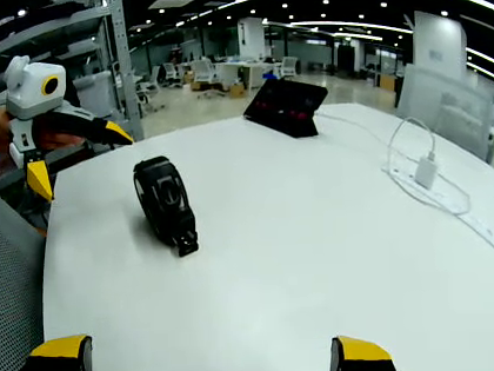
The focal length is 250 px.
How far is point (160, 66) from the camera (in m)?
4.545
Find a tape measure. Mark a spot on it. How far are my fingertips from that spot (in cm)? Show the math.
Where the fingertips would meet: at (219, 329), depth ≈ 12.5 cm
Tape measure: at (167, 200), depth ≈ 25.6 cm
Forward = object depth − fingertip depth = 25.6 − 12.5 = 13.1 cm
Right of the fingertips ≈ -5.0 cm
Down from the fingertips ≈ -7.7 cm
Total distance = √(forward² + right² + down²) = √(13.1² + (-5.0)² + (-7.7)²) = 16.0 cm
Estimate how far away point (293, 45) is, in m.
4.526
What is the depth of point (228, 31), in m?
4.756
